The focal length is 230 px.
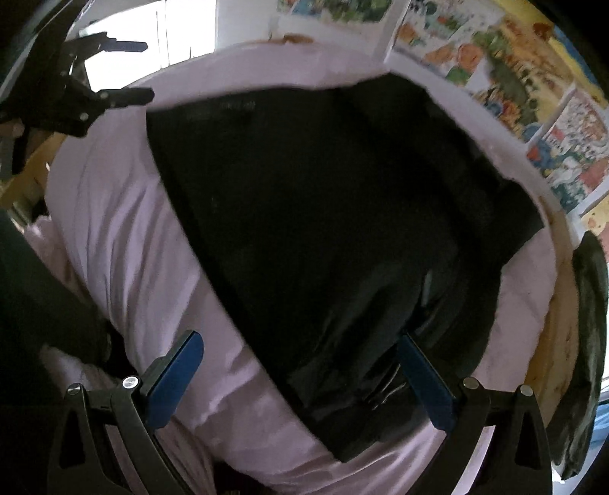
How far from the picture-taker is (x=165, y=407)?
6.5 cm

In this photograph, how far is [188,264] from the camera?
6.92 inches

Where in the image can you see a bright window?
[182,30]

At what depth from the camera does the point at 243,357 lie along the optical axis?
0.535 feet

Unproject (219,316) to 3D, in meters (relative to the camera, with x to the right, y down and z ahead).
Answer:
(-0.063, 0.040, 0.170)

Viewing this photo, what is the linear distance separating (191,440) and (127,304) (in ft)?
0.464

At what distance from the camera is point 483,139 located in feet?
1.468

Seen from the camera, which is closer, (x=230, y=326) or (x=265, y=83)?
(x=230, y=326)

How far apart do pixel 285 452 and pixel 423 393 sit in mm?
132

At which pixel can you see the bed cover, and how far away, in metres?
[126,213], 0.179 metres

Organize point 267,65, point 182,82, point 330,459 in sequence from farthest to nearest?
point 267,65 > point 182,82 > point 330,459

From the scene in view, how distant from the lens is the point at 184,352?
9.1 cm

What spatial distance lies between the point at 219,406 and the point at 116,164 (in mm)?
272

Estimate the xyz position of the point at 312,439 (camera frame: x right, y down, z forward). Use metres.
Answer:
(0.009, 0.136, 0.144)

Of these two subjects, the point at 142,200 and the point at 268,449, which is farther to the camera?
the point at 142,200

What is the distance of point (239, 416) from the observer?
152 millimetres

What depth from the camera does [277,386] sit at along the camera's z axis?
6.23 inches

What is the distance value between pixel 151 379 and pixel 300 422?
0.128 meters

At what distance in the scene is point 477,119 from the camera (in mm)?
466
